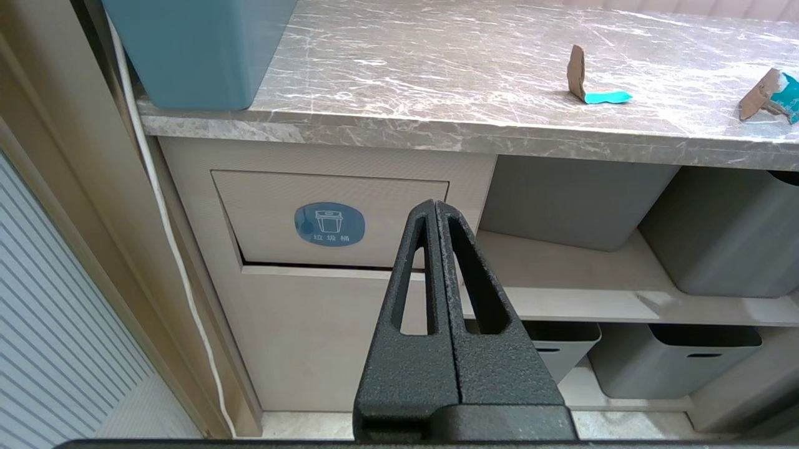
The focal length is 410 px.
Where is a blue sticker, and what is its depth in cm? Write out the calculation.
Location: (328, 223)
Edge pixels: (295, 224), (364, 224)
Size in pixels = 364 - 295 = 69 px
True size: about 10.2 cm
Distance = focal length * true size / size in pixels = 410 * 10.2 / 69 = 60.6 cm
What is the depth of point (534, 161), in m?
0.76
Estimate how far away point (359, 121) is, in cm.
41.9
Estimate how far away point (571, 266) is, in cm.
86.5
